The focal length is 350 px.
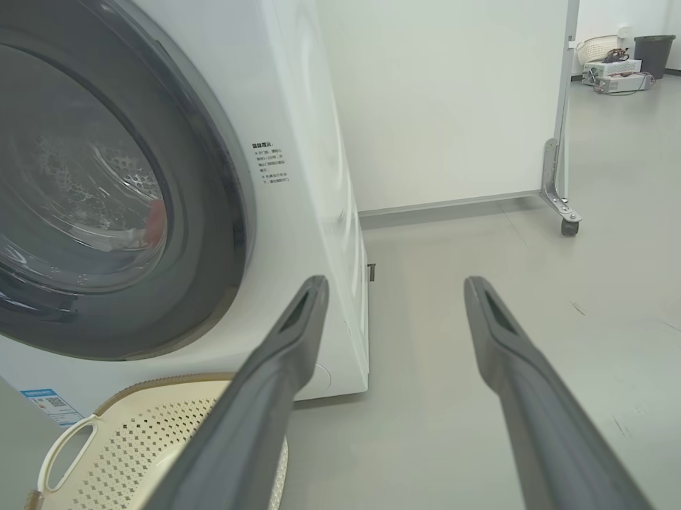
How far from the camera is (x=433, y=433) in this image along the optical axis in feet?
1.674

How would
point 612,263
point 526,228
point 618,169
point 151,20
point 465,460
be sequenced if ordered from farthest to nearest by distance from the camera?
point 618,169 → point 526,228 → point 612,263 → point 465,460 → point 151,20

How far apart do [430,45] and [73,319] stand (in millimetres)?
862

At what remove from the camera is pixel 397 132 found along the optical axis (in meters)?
0.918

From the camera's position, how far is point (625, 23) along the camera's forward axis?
2221 mm

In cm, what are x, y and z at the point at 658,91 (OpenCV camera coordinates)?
(197.7, -103.1, 190.3)

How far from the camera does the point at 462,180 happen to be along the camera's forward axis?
0.979m

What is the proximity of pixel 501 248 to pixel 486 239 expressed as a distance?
5.5cm

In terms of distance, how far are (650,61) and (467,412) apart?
3045mm

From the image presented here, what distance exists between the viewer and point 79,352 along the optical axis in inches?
18.97

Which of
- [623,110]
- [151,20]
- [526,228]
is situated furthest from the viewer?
[623,110]

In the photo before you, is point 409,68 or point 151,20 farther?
point 409,68

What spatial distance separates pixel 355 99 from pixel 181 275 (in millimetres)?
661

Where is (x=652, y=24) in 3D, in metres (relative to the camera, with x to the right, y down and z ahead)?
(2.249, -1.686, 2.188)

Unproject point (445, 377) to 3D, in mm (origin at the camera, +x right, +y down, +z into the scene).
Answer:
(181, 213, 589)

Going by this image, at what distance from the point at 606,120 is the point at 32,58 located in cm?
209.1

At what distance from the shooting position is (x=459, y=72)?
0.826 metres

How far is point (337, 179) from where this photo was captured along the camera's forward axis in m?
0.574

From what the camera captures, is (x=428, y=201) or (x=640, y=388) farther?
(x=428, y=201)

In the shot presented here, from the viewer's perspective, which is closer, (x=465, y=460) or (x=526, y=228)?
(x=465, y=460)

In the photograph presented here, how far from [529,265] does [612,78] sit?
220.8 cm

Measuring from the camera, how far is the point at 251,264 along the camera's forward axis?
0.437 meters

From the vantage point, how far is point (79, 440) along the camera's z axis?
65.6cm
